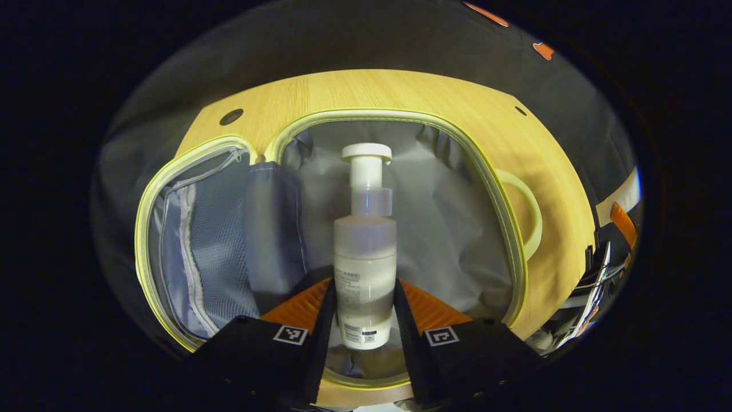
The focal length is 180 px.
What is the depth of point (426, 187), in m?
0.223
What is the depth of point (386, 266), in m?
0.117
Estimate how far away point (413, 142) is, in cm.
22.7
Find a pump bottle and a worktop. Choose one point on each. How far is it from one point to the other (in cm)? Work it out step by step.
Pump bottle: at (365, 269), depth ~ 11.3 cm
Worktop: at (366, 91), depth ~ 30.0 cm
Difference across the image ~ 31.5 cm
Depth difference = 30.0 - 11.3 = 18.7 cm
Straight-line distance = sqrt(difference across the image**2 + depth difference**2) = sqrt(31.5**2 + 18.7**2) = 36.6 cm
